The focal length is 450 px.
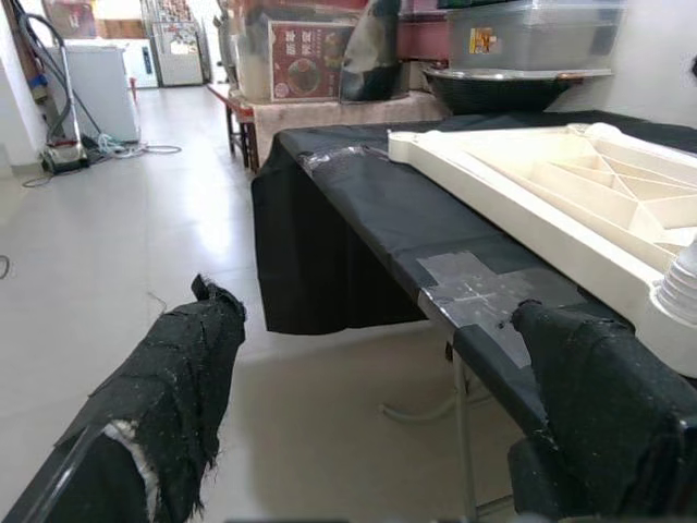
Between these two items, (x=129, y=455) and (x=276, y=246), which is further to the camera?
(x=276, y=246)

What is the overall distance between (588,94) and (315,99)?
72.4 centimetres

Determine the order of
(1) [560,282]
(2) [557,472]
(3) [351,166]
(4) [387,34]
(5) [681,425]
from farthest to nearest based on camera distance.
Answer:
(4) [387,34], (3) [351,166], (1) [560,282], (2) [557,472], (5) [681,425]

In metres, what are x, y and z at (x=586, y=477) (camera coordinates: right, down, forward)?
(0.041, 0.038, 0.077)

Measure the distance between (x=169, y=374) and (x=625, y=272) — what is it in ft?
1.182

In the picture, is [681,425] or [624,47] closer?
[681,425]

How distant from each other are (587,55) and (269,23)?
0.788 meters

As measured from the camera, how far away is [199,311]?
0.282ft

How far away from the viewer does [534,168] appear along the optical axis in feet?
2.008

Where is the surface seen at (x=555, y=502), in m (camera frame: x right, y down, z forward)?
(0.036, 0.043, 0.079)

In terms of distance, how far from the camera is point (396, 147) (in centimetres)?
71.0

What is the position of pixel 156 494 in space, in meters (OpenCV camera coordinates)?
(-0.029, 0.035, 0.065)

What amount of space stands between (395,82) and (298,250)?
0.652 meters

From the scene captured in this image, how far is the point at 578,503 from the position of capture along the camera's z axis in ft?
0.251

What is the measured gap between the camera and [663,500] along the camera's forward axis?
71mm

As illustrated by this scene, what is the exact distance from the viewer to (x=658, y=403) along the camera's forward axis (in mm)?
63

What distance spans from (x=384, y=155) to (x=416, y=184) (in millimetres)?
142

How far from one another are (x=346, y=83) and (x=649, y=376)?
4.182 feet

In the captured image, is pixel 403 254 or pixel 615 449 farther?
pixel 403 254

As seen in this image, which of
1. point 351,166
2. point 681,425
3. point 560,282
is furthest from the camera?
point 351,166

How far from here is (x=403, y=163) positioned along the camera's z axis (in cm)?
70.0

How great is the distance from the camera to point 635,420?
0.066 m

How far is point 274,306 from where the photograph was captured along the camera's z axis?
1142 mm
